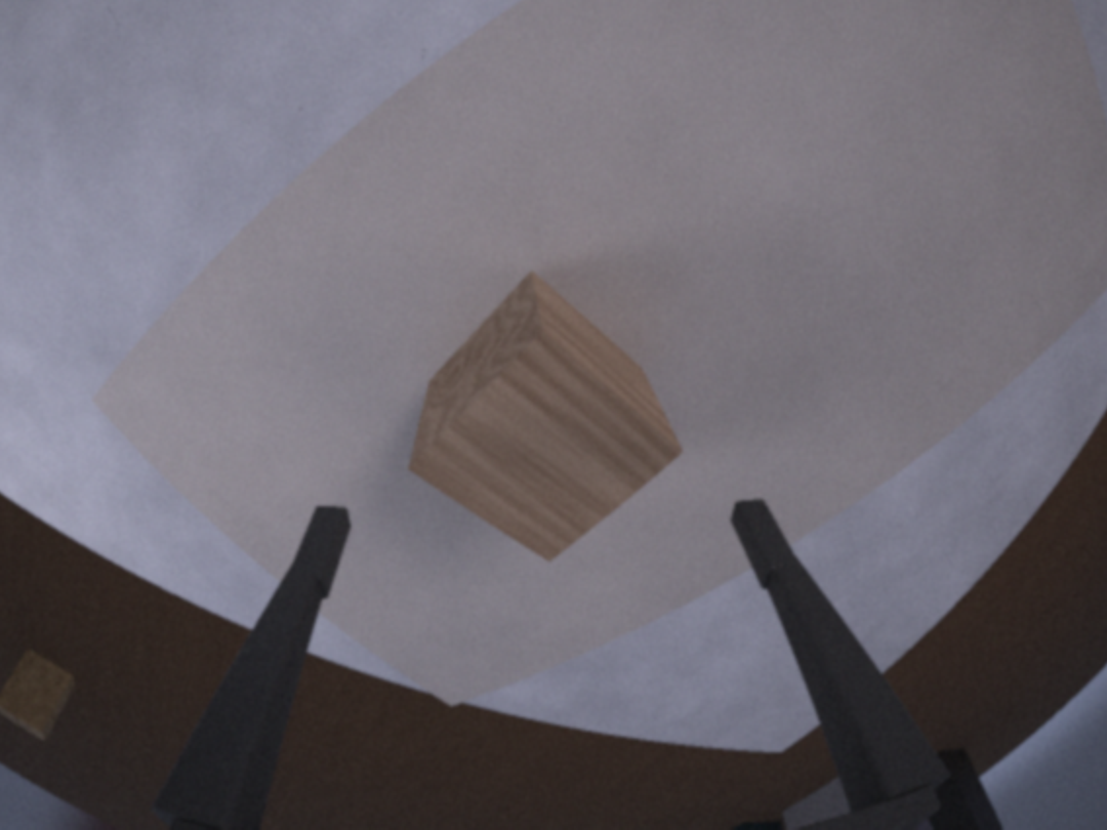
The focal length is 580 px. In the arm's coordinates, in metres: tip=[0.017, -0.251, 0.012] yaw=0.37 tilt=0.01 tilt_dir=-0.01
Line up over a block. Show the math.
Block: at (541, 422)
Where the gripper would land: (540, 475)
Error right in the image ≈ 0.000 m
Error up in the image ≈ 0.019 m
Image right, in the arm's axes = (cos(yaw), sin(yaw)) = (cos(0.37), sin(0.37)) = (0.932, 0.362)
Image up, in the arm's axes = (-sin(yaw), cos(yaw)) = (-0.362, 0.932)
Move = error right × image right + error up × image up = 0.000 × (0.932, 0.362) + 0.019 × (-0.362, 0.932) = (-0.007, 0.018) m
Target = tip + move = (0.017, -0.251) + (-0.007, 0.018) = (0.010, -0.233) m
Distance to move = √((-0.007)² + 0.018²) = 0.019 m
Lined up already (within 0.02 m)? 0.019 < 0.02, so yes
